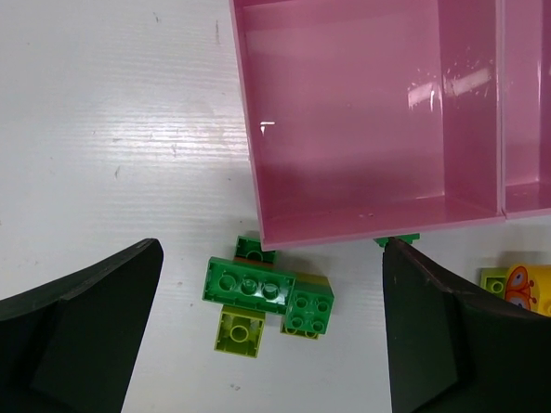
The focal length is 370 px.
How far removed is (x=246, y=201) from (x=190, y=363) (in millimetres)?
154

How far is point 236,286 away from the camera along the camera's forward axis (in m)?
0.268

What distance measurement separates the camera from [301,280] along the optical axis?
288 mm

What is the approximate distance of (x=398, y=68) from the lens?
274 mm

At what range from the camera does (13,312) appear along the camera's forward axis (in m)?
0.073

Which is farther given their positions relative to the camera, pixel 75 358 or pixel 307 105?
pixel 307 105

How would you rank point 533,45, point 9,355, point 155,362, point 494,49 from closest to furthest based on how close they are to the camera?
point 9,355 < point 494,49 < point 533,45 < point 155,362

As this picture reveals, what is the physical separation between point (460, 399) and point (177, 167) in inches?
10.01

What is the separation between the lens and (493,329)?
0.064 m

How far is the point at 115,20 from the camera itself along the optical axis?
270mm

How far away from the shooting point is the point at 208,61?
0.903 feet

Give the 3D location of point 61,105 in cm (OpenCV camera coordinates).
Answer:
(-16.7, -7.9, 28.1)

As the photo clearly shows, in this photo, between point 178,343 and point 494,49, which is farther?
point 178,343

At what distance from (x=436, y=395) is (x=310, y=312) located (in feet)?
0.628

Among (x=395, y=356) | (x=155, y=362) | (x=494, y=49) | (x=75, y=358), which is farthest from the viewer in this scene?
(x=155, y=362)

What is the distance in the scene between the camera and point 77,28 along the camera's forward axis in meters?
0.271

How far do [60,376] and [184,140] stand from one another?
0.738 feet

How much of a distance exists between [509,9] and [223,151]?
235mm

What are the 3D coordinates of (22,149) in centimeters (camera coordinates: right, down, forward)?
(-20.2, -4.5, 28.7)

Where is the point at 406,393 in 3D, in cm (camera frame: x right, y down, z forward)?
(3.8, 5.4, 10.5)

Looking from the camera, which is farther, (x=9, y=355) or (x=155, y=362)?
(x=155, y=362)

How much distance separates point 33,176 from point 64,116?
5.6 cm

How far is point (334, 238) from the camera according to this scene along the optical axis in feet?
0.727
